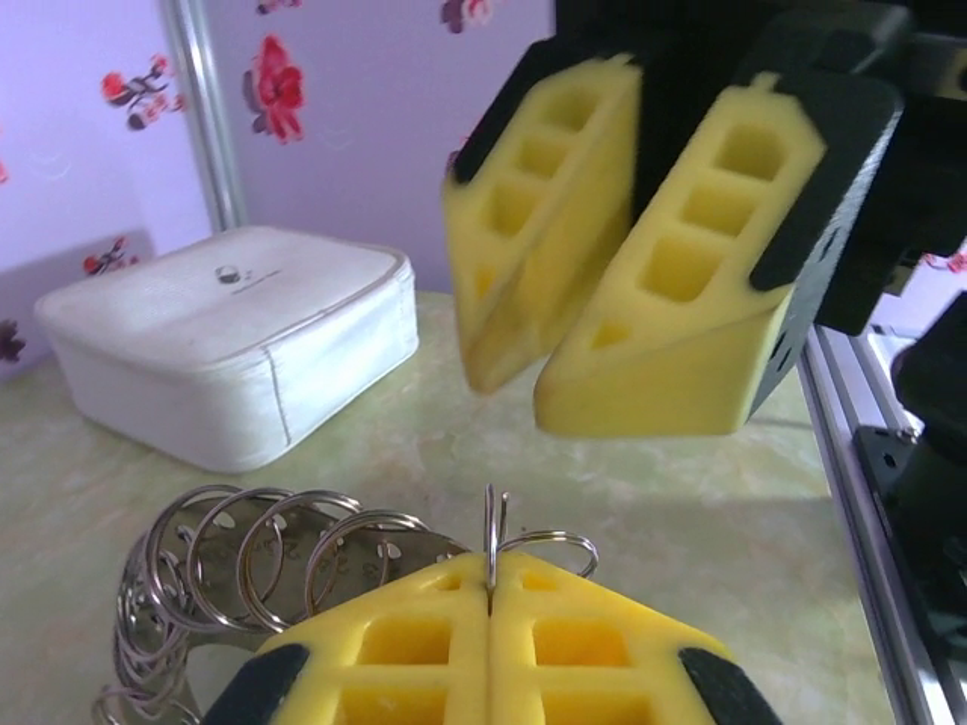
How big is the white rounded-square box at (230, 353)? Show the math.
Real size ~ 29.5 cm
Endpoints: (76, 405), (413, 292)
Size in pixels = sqrt((413 - 76)**2 + (405 - 292)**2) = 355 px
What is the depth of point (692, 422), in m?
0.100
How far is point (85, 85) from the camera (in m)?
0.607
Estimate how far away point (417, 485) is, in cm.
42.3
